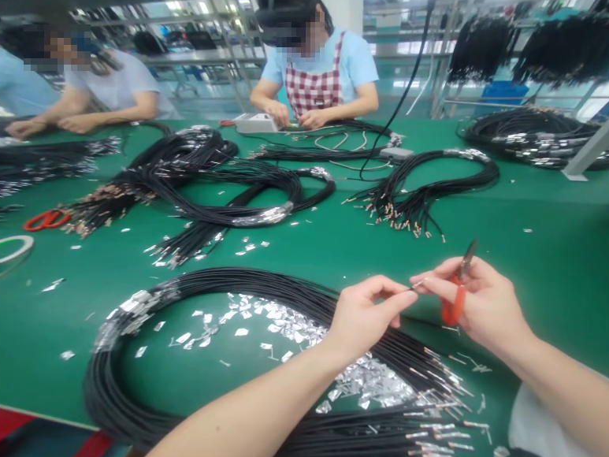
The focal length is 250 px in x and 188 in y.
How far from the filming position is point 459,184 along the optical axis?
53.9 centimetres

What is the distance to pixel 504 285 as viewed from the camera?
199mm

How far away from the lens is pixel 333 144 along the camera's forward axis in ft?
2.647

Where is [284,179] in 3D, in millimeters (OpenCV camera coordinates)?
(-45, -161, 637)

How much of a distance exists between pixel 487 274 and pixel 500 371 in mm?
185

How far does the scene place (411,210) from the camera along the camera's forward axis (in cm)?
49.8

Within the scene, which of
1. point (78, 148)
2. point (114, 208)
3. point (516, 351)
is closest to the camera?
point (516, 351)

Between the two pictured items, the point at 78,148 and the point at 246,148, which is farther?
the point at 78,148

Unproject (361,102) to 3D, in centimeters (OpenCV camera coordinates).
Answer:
(21.2, -61.3, 90.2)

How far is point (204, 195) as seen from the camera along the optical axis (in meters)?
0.675

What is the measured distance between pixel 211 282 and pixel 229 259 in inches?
2.74

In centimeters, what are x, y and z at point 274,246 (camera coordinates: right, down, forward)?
(-5.4, 4.6, 48.9)

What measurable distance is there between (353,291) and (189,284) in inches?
11.44

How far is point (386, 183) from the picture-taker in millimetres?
567

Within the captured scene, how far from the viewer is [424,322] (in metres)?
0.335

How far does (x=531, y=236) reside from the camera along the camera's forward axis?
411 millimetres

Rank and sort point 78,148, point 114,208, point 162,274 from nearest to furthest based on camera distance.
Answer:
point 162,274 → point 114,208 → point 78,148

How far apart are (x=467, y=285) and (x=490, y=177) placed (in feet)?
1.656

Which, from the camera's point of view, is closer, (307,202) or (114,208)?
(307,202)

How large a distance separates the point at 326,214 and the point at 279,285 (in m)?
0.232

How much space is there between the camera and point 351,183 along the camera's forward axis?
61.6cm

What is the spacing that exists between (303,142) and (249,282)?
66.0cm
